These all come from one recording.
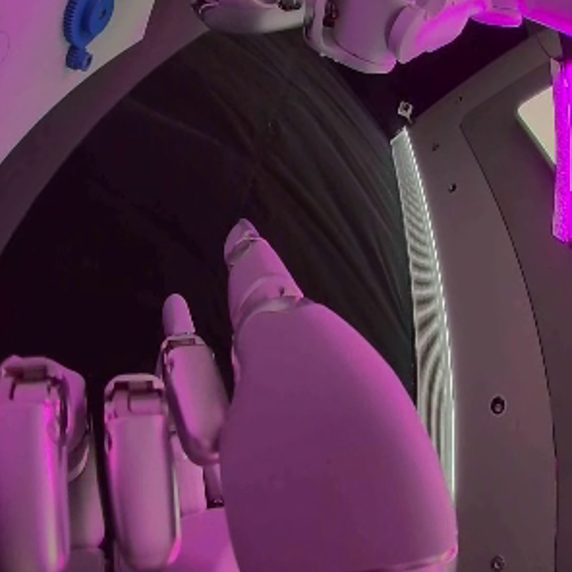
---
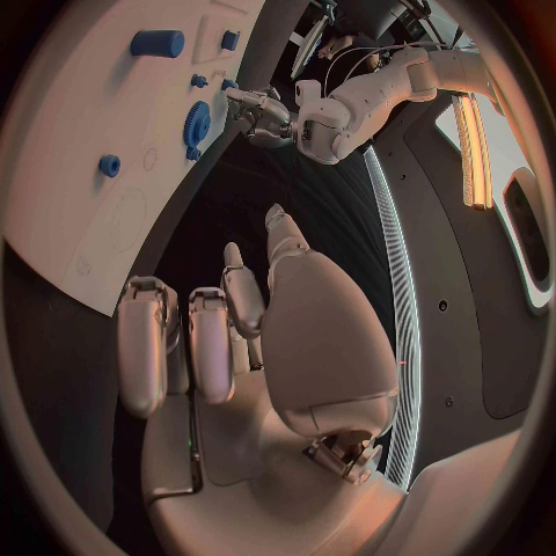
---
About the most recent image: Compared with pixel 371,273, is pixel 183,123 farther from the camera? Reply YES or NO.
NO
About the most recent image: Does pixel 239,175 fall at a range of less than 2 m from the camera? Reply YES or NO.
YES
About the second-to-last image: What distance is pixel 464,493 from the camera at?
It's roughly 0.85 m from the lens.
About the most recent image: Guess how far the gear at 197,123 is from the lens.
Estimated at 0.17 m.
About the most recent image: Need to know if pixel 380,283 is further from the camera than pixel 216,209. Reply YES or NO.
YES
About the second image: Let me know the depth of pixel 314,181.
The camera is 1.08 m from pixel 314,181.
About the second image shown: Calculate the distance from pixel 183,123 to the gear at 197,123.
My estimate is 0.02 m.
